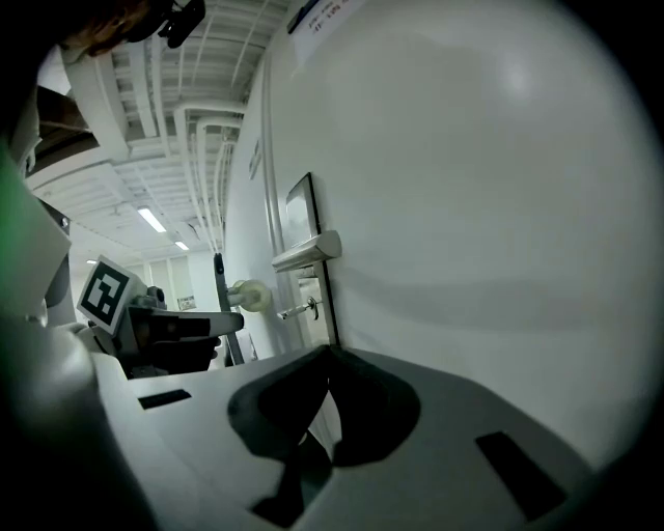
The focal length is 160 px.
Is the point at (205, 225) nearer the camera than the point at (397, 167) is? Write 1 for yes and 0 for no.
0
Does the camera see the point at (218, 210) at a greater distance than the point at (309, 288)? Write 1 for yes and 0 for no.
1
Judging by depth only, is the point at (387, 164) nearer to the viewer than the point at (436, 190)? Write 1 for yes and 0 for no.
0
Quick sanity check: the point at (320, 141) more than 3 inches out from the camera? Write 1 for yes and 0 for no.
1
